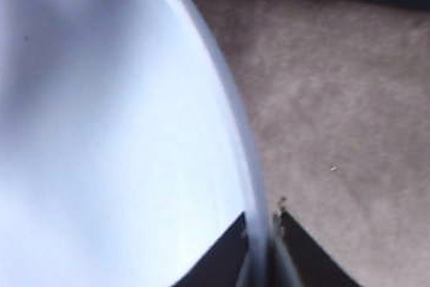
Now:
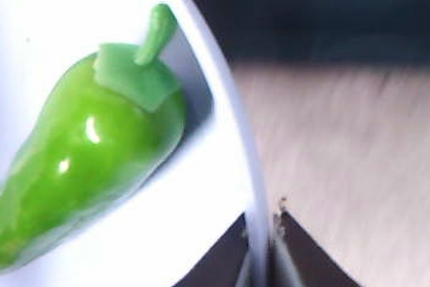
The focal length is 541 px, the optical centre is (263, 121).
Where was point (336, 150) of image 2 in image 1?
[405, 94]
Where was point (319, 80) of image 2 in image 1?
[397, 18]
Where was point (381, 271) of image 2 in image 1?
out of view
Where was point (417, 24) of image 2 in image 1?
out of view
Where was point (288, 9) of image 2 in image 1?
out of view
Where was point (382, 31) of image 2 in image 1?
out of view
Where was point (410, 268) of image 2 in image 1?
out of view
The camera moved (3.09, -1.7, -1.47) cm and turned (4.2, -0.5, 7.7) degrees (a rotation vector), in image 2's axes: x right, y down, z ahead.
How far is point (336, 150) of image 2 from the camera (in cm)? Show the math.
Match in image 1: (405, 94)
Lens distortion: small
Without the rotation = (405, 94) rotated by (-4.2, 0.5, -7.7) degrees = (407, 114)
Parallax in x = 407 − 336 = 71 px
Pixels from centre = 407 − 263 = 144 px
Depth = (focal length × move right − pixels from centre × move ahead) ÷ parallax = (541 × 3.09 − 144 × (-1.47)) ÷ 71 = (1671.69 − (-211.68)) ÷ 71 = 1883.37 ÷ 71 = 26.5 cm
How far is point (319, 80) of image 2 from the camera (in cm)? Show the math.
Match in image 1: (397, 18)
Lens distortion: small
Without the rotation = (397, 18) rotated by (-4.2, 0.5, -7.7) degrees = (388, 41)
Parallax in x = 388 − 319 = 69 px
Pixels from centre = 388 − 263 = 125 px
Depth = (focal length × move right − pixels from centre × move ahead) ÷ parallax = (541 × 3.09 − 125 × (-1.47)) ÷ 69 = (1671.69 − (-183.75)) ÷ 69 = 1855.44 ÷ 69 = 26.9 cm
